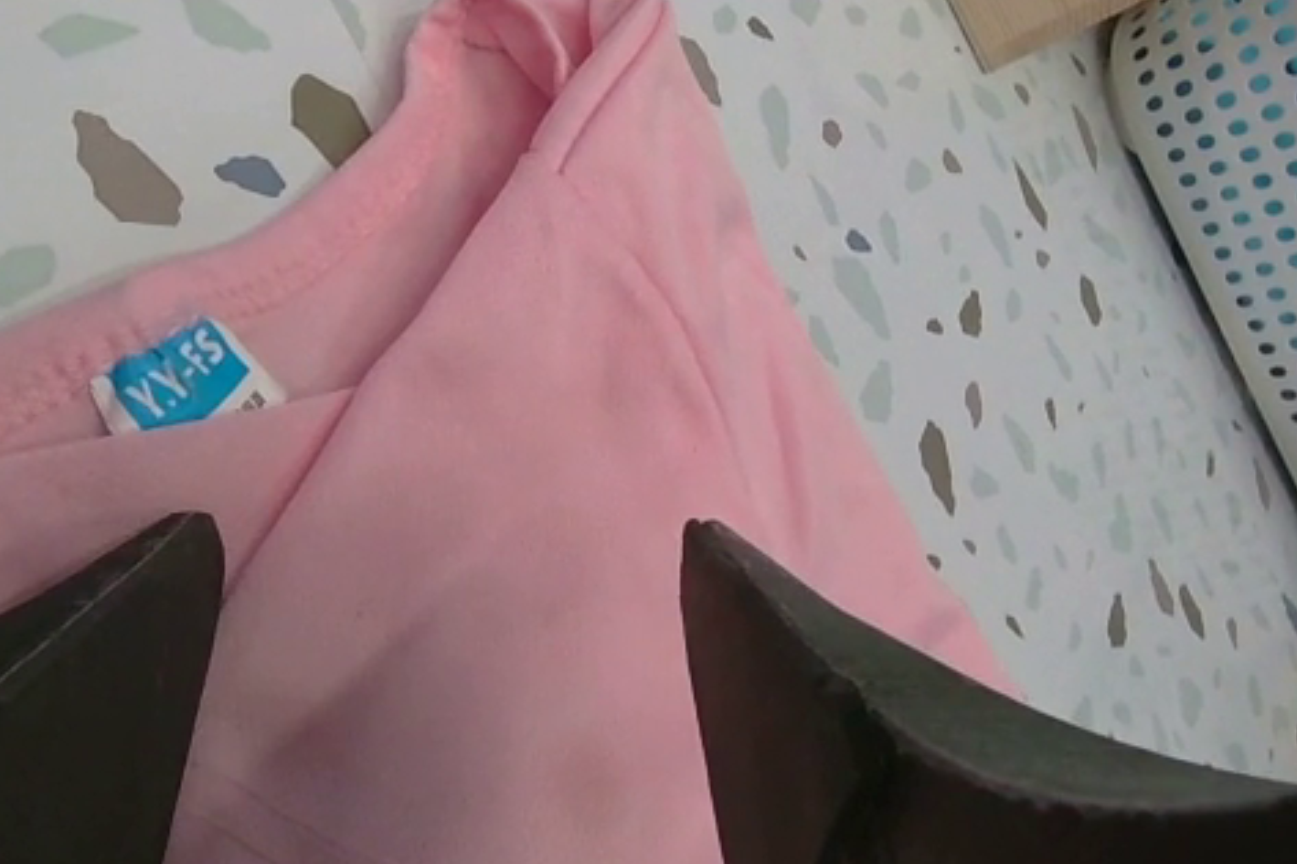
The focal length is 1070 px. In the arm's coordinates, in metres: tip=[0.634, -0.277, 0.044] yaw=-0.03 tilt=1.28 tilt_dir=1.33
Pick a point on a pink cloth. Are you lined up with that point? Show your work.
Pink cloth: at (533, 341)
Going straight down, the gripper lands at: (380, 558)
Offset right in the picture ≈ 0.027 m
Offset up in the picture ≈ 0.040 m
Picture right, in the arm's axes = (cos(yaw), sin(yaw)) = (cos(-0.03), sin(-0.03)) = (1.000, -0.030)
Picture up, in the arm's axes = (-sin(yaw), cos(yaw)) = (0.030, 1.000)
Move = offset right × picture right + offset up × picture up = 0.027 × (1.000, -0.030) + 0.040 × (0.030, 1.000) = (0.028, 0.039) m
Goal = tip + move = (0.634, -0.277) + (0.028, 0.039) = (0.662, -0.238) m
Length of the move = √(0.028² + 0.039²) = 0.048 m
Lined up (within 0.02 m)? 0.048 ≥ 0.02, so no
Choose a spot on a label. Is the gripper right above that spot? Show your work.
Label: at (198, 374)
Going straight down, the gripper lands at: (380, 558)
Offset right in the picture ≈ -0.031 m
Offset up in the picture ≈ 0.023 m
Picture right, in the arm's axes = (cos(yaw), sin(yaw)) = (cos(-0.03), sin(-0.03)) = (1.000, -0.030)
Picture up, in the arm's axes = (-sin(yaw), cos(yaw)) = (0.030, 1.000)
Move = offset right × picture right + offset up × picture up = -0.031 × (1.000, -0.030) + 0.023 × (0.030, 1.000) = (-0.030, 0.024) m
Goal = tip + move = (0.634, -0.277) + (-0.030, 0.024) = (0.604, -0.253) m
Length of the move = √((-0.030)² + 0.024²) = 0.038 m
Lined up (within 0.02 m)? 0.038 ≥ 0.02, so no
